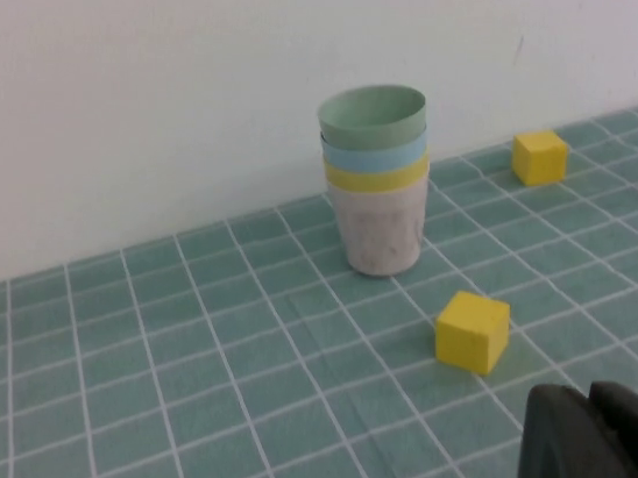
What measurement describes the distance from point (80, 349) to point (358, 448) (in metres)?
0.24

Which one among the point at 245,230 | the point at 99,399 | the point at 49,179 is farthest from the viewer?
the point at 245,230

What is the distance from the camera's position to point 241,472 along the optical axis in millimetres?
425

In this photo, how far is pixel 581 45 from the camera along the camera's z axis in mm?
738

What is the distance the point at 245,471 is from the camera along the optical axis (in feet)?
1.40

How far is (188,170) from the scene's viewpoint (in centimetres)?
65.3

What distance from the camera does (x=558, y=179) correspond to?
0.69 m

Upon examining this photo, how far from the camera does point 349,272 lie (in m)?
0.59

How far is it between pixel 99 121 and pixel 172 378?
0.778 feet

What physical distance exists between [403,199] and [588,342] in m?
0.16

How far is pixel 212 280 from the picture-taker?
606 millimetres

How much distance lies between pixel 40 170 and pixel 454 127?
40.2 cm

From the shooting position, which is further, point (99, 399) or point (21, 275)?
point (21, 275)

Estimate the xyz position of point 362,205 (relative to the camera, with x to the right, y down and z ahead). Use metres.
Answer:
(0.033, -0.025, 0.531)

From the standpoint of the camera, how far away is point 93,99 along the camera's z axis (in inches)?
23.29

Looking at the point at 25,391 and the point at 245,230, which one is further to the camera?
the point at 245,230

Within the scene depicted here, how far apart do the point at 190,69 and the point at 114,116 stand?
0.08 meters

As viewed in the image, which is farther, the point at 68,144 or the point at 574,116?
the point at 574,116

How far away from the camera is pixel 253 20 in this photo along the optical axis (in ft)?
1.99

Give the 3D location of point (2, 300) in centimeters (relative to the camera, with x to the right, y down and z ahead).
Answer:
(-27.5, 5.4, 61.5)

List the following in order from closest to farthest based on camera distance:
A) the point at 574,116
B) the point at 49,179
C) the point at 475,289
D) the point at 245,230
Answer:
1. the point at 475,289
2. the point at 49,179
3. the point at 245,230
4. the point at 574,116

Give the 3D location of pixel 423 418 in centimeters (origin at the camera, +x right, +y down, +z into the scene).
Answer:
(6.6, 11.4, 44.7)

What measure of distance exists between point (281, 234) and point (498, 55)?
0.920ft
